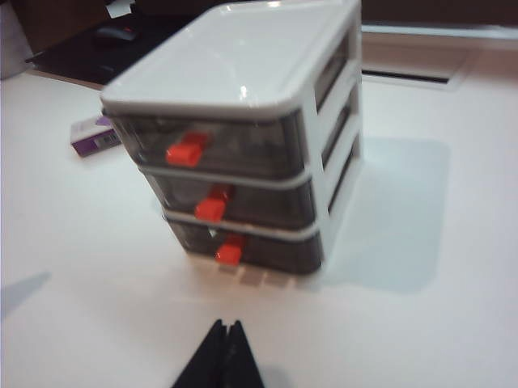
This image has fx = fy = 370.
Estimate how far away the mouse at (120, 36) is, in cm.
80.7
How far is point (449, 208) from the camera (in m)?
0.312
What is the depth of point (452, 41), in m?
0.539
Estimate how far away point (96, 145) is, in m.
0.492
